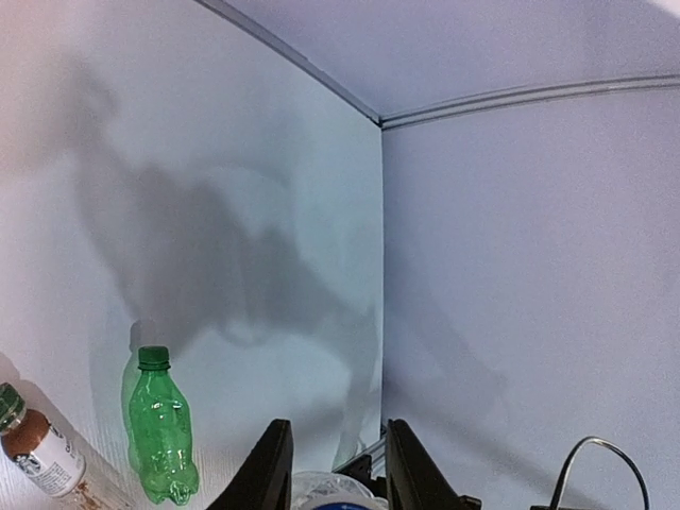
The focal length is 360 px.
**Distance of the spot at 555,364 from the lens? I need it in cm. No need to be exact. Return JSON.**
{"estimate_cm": 59}

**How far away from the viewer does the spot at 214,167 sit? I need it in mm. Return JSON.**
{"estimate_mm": 410}

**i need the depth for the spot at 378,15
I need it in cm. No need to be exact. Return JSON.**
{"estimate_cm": 48}

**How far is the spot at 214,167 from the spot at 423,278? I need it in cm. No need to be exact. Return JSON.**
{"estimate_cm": 51}

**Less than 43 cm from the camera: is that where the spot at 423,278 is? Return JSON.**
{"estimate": false}

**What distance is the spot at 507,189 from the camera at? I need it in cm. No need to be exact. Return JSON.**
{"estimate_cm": 68}

